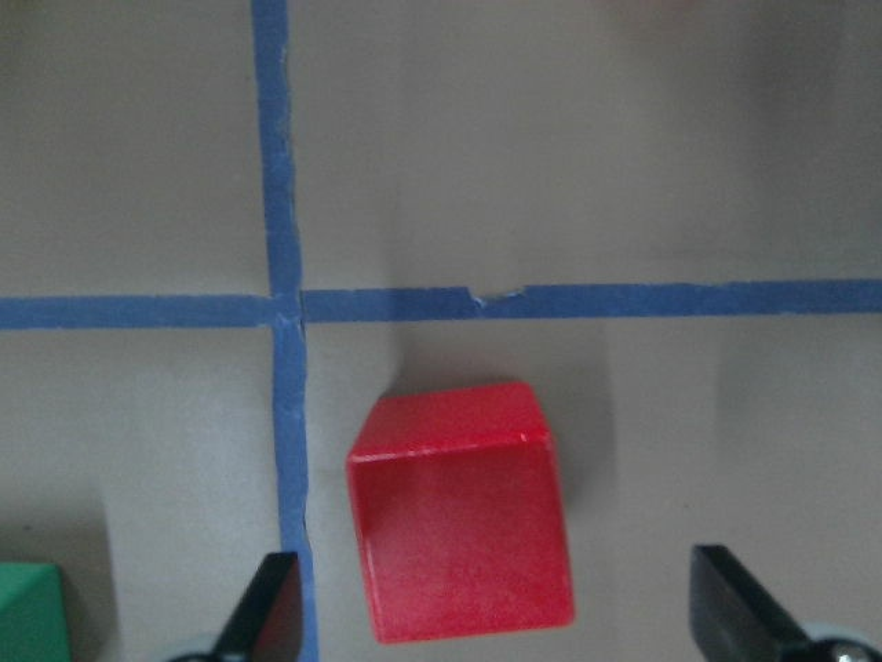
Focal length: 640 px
Question: To pick up the red block @ (455, 490), how wide is it across (cm)? Format: JSON
Answer: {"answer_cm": 4.8}

Question: how far away is the green block @ (32, 610) from the red block @ (455, 490)
In cm, please. Format: JSON
Answer: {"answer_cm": 14.5}

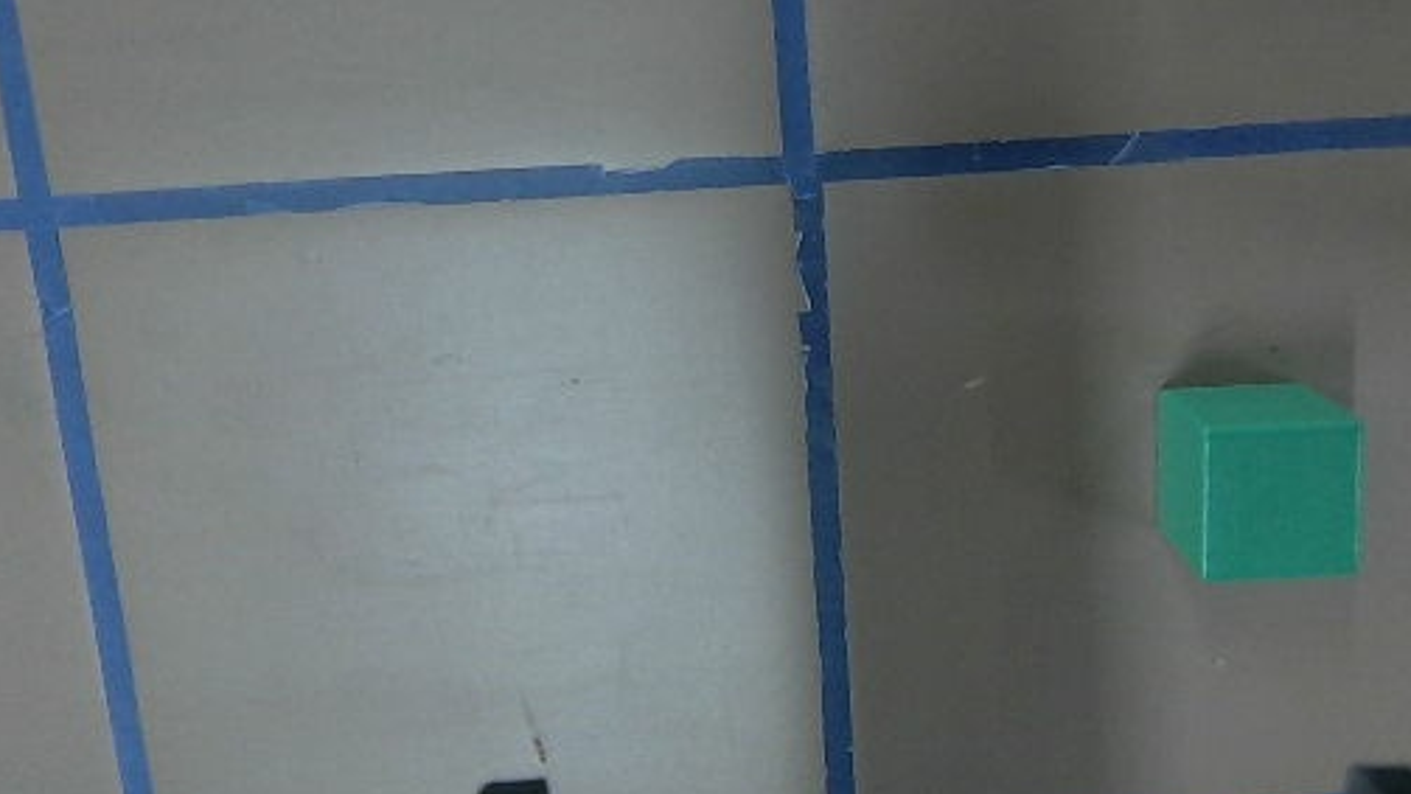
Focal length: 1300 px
Question: To pick up the green block @ (1263, 458), how wide is it across (cm)? Format: JSON
Answer: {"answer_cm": 6.3}

